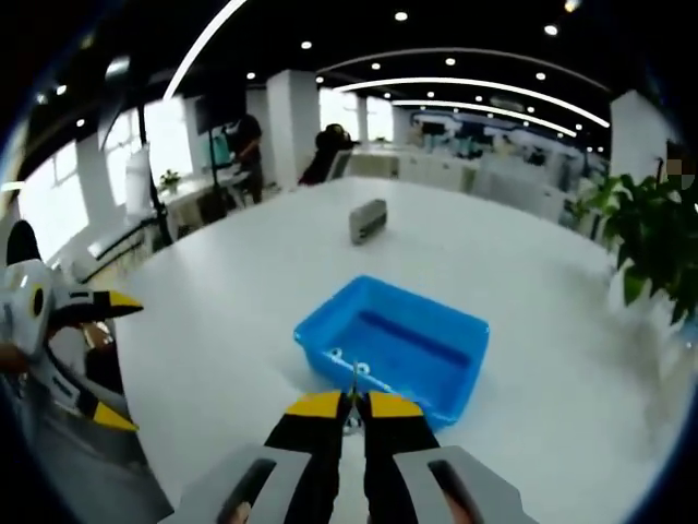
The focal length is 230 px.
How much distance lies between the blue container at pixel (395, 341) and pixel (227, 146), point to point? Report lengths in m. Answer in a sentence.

Pixel (227, 146) lies at a distance from the blue container at pixel (395, 341) of about 1.797 m.

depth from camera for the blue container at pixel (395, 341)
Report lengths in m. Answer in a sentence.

In camera coordinates, the blue container at pixel (395, 341) has a depth of 0.267 m.

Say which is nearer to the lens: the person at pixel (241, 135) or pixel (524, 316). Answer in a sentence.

Measured from the camera, the closer of the person at pixel (241, 135) and pixel (524, 316) is pixel (524, 316).

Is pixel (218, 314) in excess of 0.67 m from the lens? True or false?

false

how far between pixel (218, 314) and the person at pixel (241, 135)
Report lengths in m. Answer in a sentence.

Pixel (218, 314) and the person at pixel (241, 135) sit about 2.379 m from each other.

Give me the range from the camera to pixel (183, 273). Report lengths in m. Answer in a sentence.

From the viewpoint of this photo, pixel (183, 273) is 0.426 m away.

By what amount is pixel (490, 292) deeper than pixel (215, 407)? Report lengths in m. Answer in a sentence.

Compared with pixel (215, 407), pixel (490, 292) is farther from the lens by 0.144 m.

